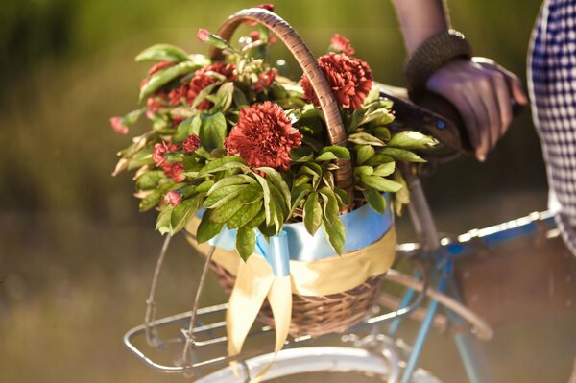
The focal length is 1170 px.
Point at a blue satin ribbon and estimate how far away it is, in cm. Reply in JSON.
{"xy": [318, 243], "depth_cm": 151.5}
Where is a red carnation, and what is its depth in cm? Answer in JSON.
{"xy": [263, 136], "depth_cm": 144.8}
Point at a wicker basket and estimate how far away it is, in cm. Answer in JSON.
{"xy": [308, 305], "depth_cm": 156.8}
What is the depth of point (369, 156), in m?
1.51
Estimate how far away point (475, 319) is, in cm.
178.5
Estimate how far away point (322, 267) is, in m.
1.52
